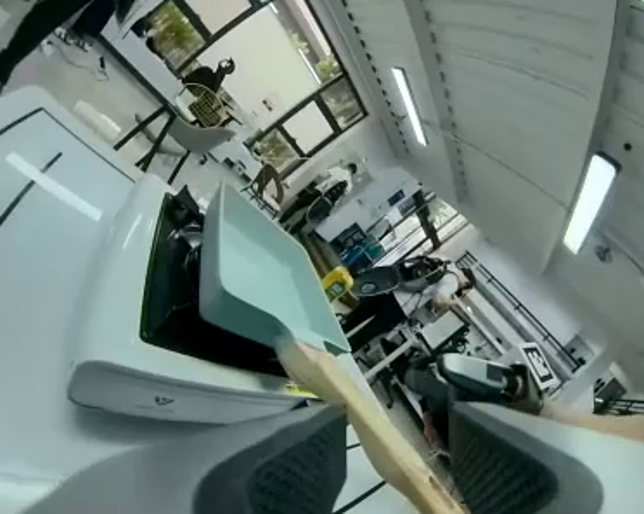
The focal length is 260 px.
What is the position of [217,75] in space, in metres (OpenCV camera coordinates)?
(-1.220, -1.956, 2.627)

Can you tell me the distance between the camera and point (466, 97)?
2344mm

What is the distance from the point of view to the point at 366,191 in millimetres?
4708

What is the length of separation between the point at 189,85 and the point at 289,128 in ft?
5.768

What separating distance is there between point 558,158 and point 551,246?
1104mm

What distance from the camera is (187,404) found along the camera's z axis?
17.6 centimetres

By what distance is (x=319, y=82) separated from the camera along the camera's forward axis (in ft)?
12.564

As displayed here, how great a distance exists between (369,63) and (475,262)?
361.4 cm

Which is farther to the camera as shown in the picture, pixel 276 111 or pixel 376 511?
pixel 276 111

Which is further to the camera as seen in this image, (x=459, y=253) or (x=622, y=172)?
(x=459, y=253)

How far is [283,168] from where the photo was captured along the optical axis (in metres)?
4.531

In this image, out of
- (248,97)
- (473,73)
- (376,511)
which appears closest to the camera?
(376,511)

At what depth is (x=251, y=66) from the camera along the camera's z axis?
11.108 feet

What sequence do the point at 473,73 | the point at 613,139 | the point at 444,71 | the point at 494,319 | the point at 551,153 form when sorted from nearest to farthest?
the point at 613,139, the point at 551,153, the point at 473,73, the point at 444,71, the point at 494,319

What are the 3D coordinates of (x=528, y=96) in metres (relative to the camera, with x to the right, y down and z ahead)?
(1.601, -1.413, 1.562)

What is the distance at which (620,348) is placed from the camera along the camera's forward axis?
1.779 meters

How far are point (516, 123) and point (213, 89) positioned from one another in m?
3.141

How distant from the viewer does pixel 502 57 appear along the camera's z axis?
5.100 ft

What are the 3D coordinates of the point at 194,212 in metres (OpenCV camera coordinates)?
(-0.133, -0.047, 0.274)

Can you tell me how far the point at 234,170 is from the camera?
155.65 inches

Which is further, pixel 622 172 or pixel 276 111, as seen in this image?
pixel 276 111

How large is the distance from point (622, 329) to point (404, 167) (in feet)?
14.054

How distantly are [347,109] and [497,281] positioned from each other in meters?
3.763
